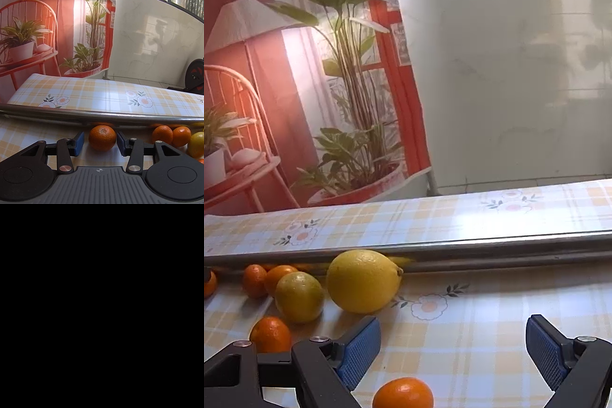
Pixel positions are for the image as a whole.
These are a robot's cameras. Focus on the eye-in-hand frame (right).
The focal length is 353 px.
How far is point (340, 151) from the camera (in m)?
1.02
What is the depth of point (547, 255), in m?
0.30
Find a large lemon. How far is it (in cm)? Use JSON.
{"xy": [363, 281], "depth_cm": 27.5}
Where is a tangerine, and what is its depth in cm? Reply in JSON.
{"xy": [403, 399], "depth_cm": 19.4}
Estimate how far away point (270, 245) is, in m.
0.43
